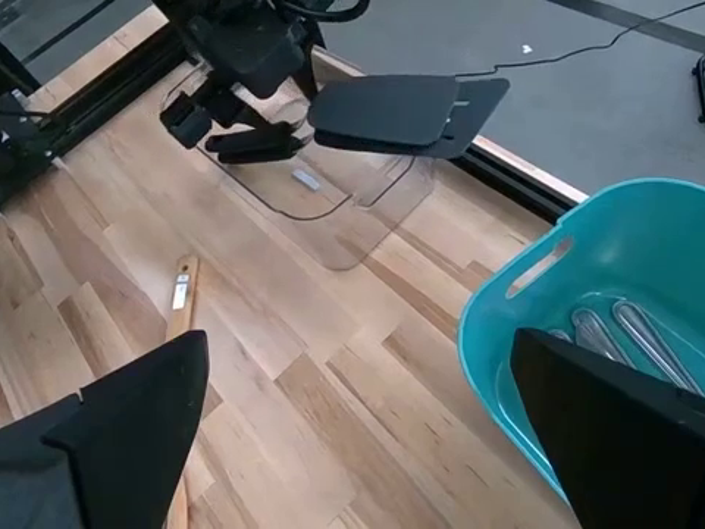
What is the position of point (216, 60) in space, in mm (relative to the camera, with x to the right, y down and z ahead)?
(-102, -152, 349)

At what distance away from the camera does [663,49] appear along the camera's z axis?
1.61m

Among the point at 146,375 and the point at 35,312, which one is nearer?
the point at 146,375

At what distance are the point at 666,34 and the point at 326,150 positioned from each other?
5.478ft

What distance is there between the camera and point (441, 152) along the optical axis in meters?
0.36

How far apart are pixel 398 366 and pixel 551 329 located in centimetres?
12.5

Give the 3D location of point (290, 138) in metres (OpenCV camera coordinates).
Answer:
(-0.063, -0.126, 0.474)

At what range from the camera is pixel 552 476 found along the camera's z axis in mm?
279

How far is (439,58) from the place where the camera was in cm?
183.9

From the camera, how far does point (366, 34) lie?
2.02m

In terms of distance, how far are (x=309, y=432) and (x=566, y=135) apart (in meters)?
1.44

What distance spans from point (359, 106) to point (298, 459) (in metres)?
0.30

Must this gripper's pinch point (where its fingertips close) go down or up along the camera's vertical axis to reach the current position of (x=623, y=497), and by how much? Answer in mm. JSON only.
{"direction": "down", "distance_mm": 18}

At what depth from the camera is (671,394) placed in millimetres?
77

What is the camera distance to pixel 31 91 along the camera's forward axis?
74.5cm

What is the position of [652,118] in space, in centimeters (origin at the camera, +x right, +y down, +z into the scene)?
(90.7, -44.3, 148.7)

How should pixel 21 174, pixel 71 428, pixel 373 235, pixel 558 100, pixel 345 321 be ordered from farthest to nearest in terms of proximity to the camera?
pixel 558 100 → pixel 21 174 → pixel 373 235 → pixel 345 321 → pixel 71 428

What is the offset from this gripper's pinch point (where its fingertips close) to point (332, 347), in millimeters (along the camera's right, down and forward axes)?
(-22, 56, 316)

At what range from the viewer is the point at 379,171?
0.51 metres

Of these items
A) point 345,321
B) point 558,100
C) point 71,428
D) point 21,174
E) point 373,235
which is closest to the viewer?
point 71,428

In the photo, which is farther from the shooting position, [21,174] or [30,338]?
[21,174]

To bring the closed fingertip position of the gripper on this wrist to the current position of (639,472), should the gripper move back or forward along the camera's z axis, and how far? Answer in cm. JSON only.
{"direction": "back", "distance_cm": 3.6}

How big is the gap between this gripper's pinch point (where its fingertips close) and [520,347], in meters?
0.03

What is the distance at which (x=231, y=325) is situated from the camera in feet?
1.50

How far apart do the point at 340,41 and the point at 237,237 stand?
1793mm

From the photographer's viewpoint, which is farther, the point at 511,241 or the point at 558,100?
the point at 558,100

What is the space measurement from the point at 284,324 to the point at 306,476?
0.14 m
